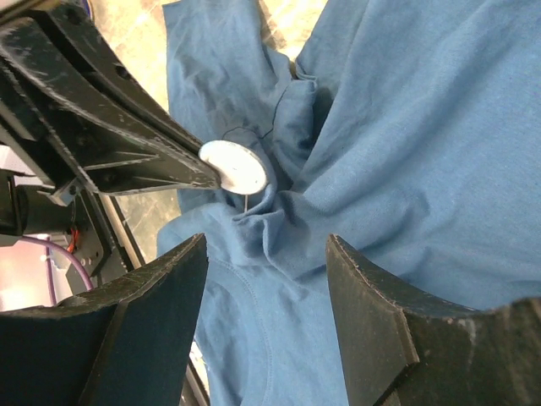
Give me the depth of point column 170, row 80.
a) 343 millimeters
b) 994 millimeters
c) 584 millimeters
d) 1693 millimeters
a
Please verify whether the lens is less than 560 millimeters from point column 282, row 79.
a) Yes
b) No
a
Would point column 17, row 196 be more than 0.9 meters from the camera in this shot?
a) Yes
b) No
b
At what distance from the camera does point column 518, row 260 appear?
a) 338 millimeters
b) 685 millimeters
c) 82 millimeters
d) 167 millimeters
d
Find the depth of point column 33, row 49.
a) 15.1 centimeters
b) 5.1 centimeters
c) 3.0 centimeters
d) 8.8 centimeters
a
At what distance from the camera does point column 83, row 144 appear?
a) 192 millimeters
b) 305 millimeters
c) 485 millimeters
a
